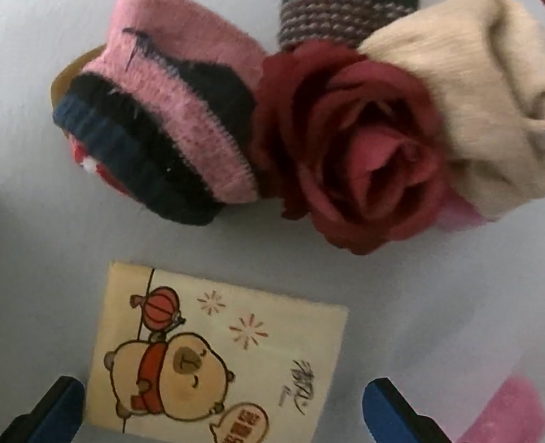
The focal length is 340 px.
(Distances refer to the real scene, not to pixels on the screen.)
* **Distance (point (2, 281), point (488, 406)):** 25 cm.
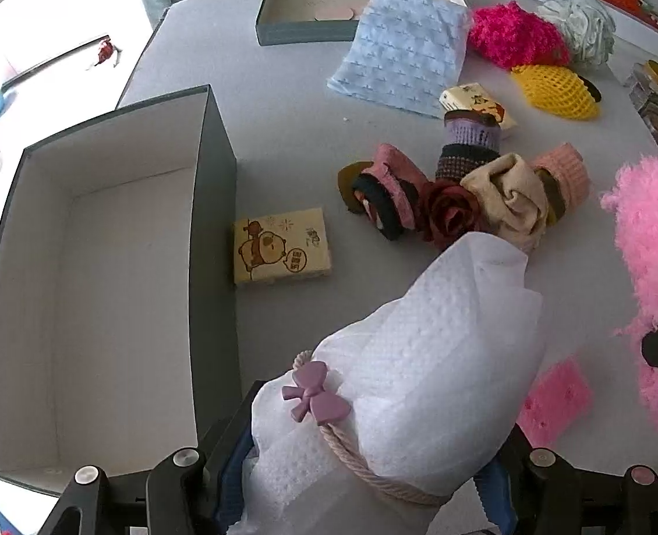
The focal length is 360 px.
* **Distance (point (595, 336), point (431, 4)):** 43 cm.
